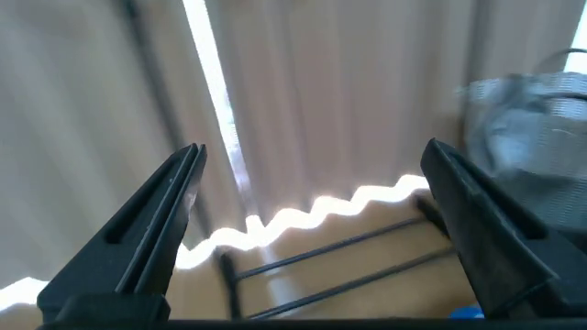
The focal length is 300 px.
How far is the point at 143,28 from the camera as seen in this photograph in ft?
2.499

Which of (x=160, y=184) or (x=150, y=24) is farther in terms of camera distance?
(x=150, y=24)

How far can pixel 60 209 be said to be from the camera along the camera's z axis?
93.9 cm

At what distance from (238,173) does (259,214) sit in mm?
194

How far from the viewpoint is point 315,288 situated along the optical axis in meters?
0.909

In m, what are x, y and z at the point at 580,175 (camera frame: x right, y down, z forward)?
(0.663, 0.027, 0.668)

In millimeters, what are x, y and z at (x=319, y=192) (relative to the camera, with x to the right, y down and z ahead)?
(118, 112, 1154)

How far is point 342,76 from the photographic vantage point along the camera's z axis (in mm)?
926

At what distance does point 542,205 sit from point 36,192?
141.0 centimetres

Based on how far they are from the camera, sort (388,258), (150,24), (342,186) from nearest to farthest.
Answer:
(150,24) < (388,258) < (342,186)

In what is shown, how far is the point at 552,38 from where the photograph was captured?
105.9 cm

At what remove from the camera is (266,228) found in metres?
1.132

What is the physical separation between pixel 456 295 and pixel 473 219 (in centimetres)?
85.0

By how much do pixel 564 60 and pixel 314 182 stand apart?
3.412 ft

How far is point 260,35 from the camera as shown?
2.747 feet

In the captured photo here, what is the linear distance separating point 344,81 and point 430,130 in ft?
1.431

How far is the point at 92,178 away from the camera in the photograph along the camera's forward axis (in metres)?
0.926

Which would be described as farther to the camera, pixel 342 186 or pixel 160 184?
pixel 342 186

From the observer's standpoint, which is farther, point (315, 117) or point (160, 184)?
point (315, 117)

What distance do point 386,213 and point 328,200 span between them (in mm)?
225

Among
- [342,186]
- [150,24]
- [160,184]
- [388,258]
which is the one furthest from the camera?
[342,186]

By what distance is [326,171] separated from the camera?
1116mm

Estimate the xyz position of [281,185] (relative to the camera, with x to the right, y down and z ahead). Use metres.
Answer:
(-0.029, 0.080, 1.108)
